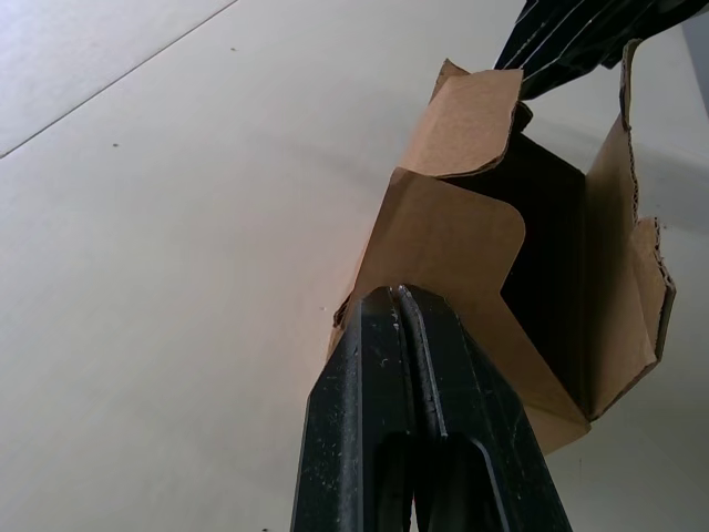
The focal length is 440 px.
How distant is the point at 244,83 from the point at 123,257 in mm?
140

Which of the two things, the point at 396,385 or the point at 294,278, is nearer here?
the point at 396,385

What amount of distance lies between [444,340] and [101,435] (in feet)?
0.397

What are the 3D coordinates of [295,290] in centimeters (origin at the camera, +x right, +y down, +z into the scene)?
(-2.5, 1.1, 18.2)

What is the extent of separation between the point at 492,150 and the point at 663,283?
45 millimetres

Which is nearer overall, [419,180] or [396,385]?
[396,385]

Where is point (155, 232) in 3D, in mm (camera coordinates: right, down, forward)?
(-86, -14, 187)

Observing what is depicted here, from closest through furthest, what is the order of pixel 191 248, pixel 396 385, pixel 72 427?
pixel 396 385 → pixel 72 427 → pixel 191 248

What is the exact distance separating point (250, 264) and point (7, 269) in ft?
0.298

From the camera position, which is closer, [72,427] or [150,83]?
[72,427]

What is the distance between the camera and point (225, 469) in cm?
13.4

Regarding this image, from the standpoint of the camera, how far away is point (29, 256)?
0.169 meters

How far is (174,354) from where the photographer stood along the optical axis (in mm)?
156

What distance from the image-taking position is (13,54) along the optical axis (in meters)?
0.235

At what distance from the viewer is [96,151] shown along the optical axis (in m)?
0.208

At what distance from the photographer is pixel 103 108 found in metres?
0.226

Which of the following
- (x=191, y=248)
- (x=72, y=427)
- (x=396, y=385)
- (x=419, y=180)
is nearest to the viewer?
(x=396, y=385)

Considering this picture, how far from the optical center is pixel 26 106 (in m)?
0.215

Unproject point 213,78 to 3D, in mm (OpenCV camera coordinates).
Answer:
(-85, -112, 259)

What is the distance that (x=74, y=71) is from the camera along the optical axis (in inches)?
9.39

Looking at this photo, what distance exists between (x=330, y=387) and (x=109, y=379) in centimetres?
11.5

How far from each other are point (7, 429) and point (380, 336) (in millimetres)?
130

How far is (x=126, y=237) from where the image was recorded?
18.3cm
